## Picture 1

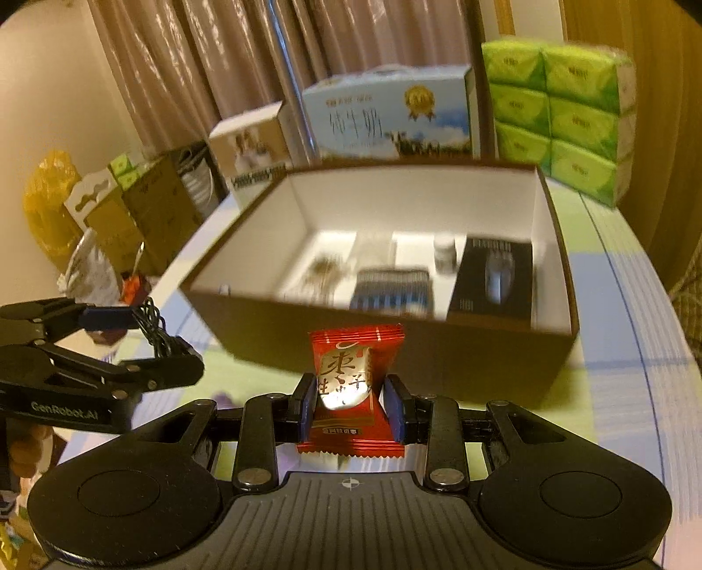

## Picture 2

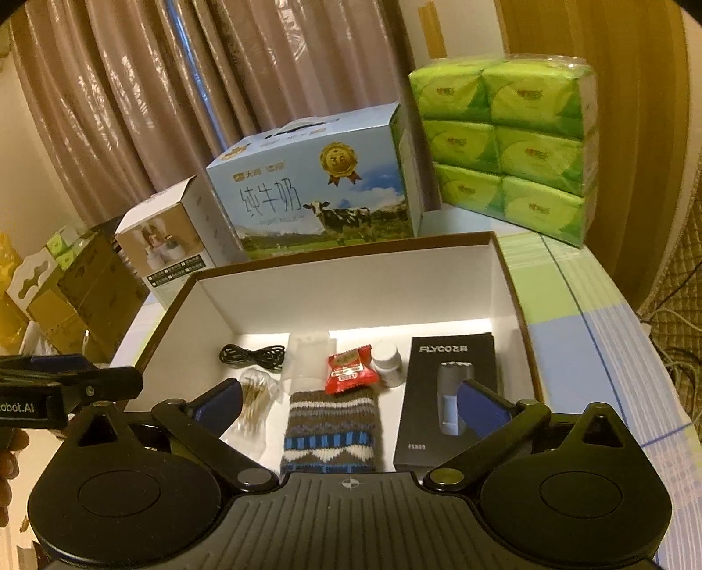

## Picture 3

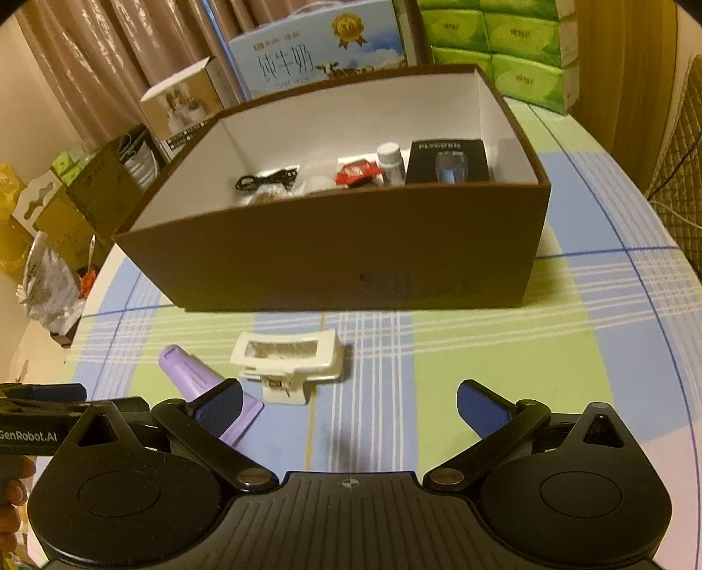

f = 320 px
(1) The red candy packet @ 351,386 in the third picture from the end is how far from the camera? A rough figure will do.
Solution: Roughly 5 inches.
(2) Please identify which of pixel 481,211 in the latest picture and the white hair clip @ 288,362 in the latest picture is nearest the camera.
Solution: Pixel 481,211 in the latest picture.
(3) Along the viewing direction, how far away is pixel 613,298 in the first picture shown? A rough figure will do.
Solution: Roughly 12 inches.
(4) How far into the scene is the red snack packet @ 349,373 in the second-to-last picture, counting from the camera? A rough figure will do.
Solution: Roughly 12 inches.
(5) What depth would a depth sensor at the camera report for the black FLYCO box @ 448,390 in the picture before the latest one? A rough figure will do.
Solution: Roughly 10 inches.
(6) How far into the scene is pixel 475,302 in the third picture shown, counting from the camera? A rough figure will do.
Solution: Roughly 9 inches.
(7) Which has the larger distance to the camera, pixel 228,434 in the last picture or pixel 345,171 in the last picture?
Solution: Pixel 345,171 in the last picture.
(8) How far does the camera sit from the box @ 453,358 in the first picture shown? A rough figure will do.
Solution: Roughly 9 inches.
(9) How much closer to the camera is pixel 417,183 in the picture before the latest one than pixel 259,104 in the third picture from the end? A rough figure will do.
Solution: 32 inches.
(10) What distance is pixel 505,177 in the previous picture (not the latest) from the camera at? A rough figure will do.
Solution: Roughly 16 inches.
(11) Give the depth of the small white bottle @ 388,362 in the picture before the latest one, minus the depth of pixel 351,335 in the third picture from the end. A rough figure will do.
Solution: 6 inches.
